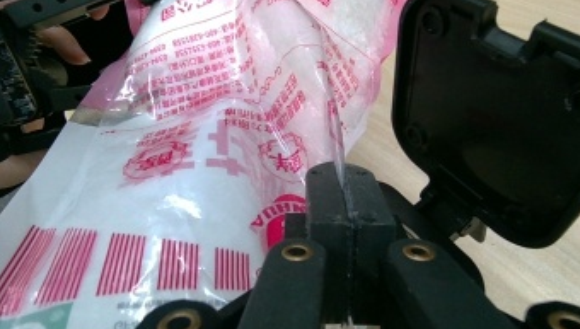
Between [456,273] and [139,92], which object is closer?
[456,273]

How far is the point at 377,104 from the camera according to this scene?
29.4 cm

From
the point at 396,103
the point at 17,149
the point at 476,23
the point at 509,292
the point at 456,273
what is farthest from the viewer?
the point at 509,292

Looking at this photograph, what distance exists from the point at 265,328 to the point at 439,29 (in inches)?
3.75

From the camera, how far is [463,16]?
0.098 meters

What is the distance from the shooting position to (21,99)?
0.154 meters

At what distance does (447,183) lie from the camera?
0.460ft

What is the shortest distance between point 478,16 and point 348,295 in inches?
2.99

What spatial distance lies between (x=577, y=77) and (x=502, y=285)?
0.502 feet

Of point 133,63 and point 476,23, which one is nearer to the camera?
point 476,23

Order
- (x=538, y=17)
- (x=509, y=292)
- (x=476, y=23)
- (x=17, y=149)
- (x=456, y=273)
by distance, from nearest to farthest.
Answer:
1. (x=456, y=273)
2. (x=476, y=23)
3. (x=17, y=149)
4. (x=509, y=292)
5. (x=538, y=17)

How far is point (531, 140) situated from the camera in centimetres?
9.8

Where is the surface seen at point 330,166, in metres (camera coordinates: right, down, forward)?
(0.012, 0.001, 0.110)

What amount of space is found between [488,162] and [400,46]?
4.8cm

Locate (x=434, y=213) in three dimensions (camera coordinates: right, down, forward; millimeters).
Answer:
(58, 20, 147)

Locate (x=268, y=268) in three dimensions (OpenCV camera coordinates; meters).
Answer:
(-0.004, 0.019, 0.068)

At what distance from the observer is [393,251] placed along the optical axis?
0.072 m

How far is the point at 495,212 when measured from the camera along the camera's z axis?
0.404 ft

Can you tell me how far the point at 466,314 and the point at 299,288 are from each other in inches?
1.04

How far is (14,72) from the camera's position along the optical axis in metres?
0.151

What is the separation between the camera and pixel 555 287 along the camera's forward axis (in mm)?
187

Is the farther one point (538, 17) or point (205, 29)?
point (538, 17)

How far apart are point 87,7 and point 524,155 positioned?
187mm
